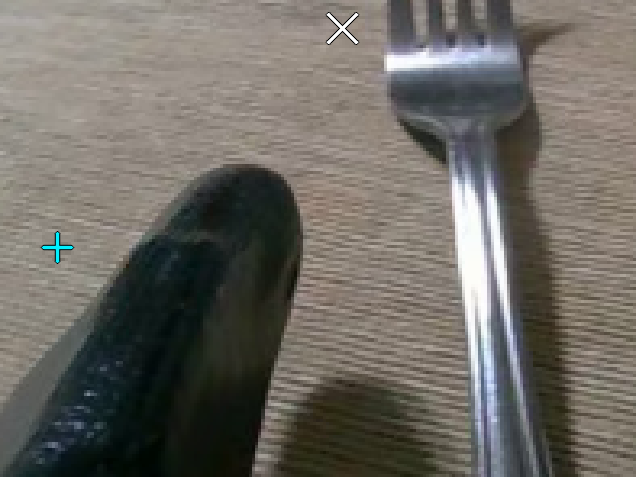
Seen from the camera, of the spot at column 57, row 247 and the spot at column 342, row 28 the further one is the spot at column 342, row 28.
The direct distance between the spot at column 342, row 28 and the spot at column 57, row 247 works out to 0.073m.
